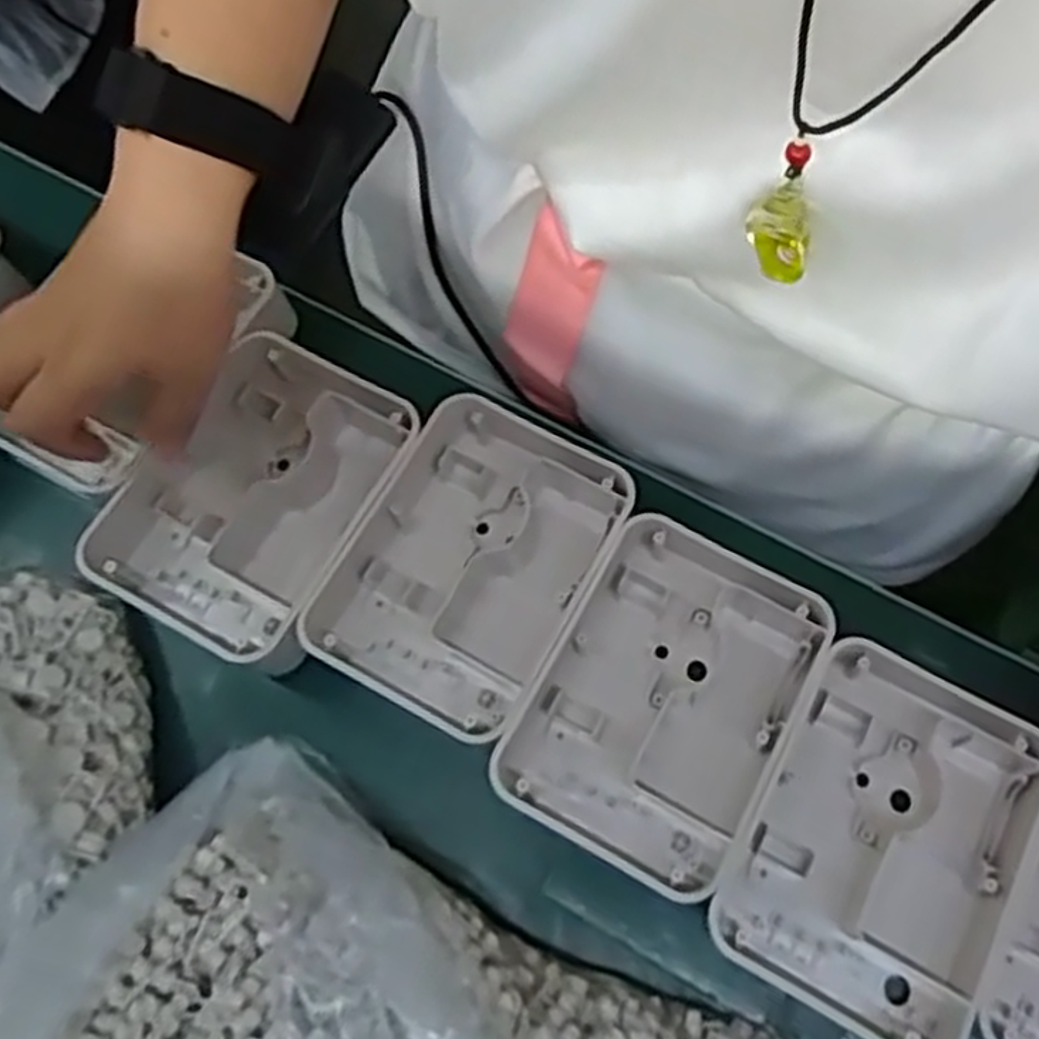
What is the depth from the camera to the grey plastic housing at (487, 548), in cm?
44.6
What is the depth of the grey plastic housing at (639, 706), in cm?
42.9
